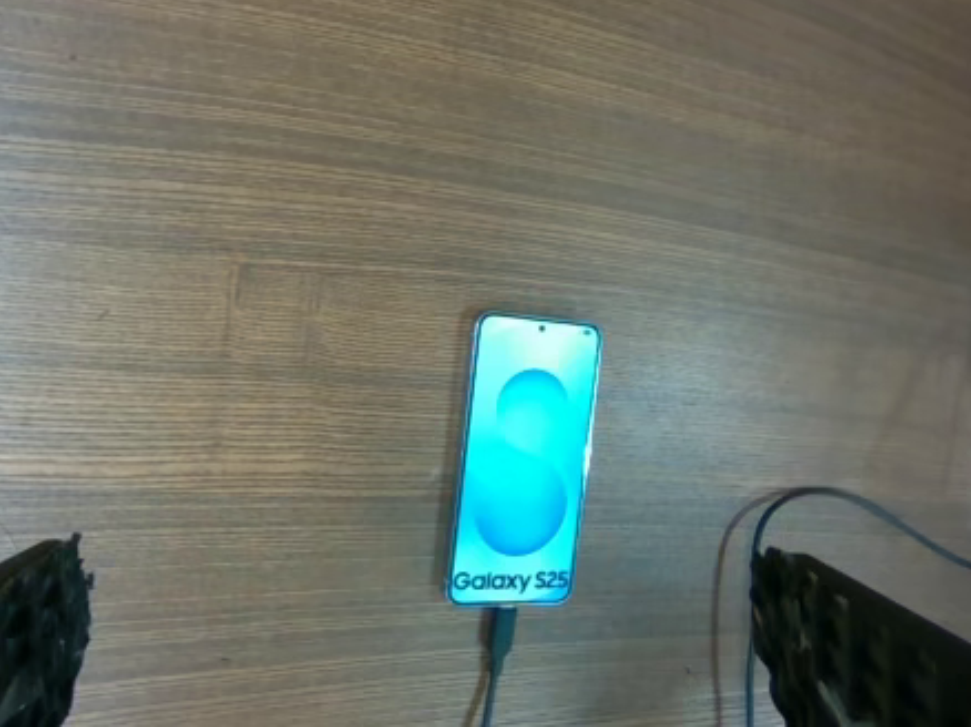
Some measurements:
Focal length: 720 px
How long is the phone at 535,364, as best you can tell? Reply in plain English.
Approximately 14.4 centimeters.
